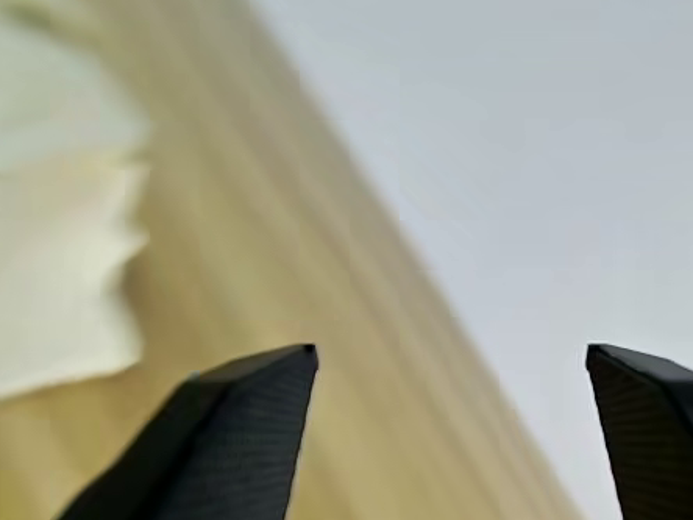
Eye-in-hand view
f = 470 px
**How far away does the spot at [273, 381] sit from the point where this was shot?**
Roughly 0.081 m

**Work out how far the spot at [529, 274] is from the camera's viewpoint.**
Roughly 0.536 m

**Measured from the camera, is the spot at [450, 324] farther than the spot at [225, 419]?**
Yes

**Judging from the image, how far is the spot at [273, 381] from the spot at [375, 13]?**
Roughly 0.563 m

